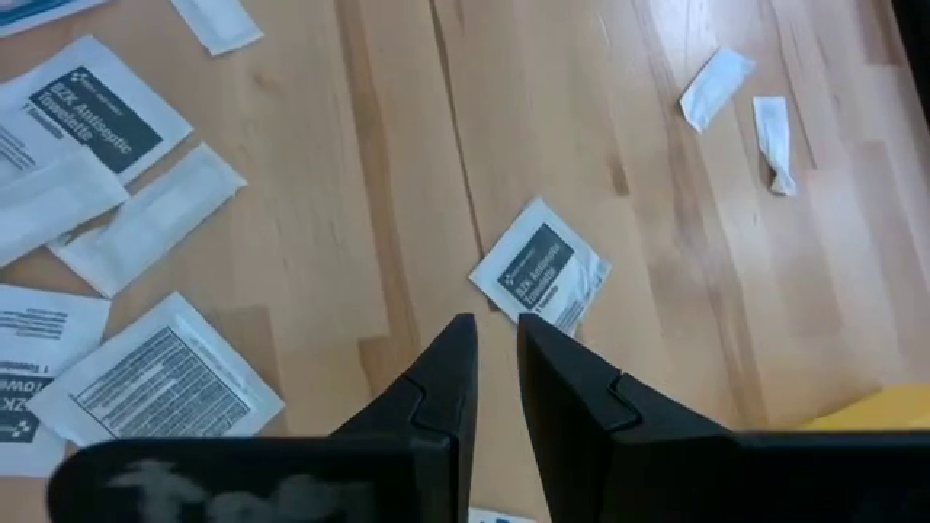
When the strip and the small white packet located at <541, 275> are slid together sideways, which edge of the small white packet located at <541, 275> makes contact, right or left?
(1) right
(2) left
1
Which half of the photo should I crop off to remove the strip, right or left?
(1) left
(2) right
2
